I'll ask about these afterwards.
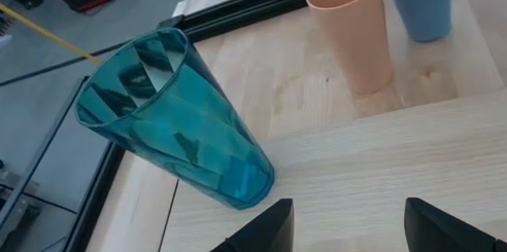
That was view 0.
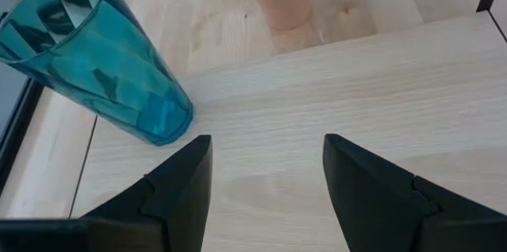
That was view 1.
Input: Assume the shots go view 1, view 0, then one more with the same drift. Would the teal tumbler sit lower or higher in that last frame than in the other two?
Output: Lower
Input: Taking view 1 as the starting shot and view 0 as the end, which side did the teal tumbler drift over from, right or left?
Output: Left
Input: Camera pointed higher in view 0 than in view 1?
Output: Yes
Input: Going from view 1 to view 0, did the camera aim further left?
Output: Yes
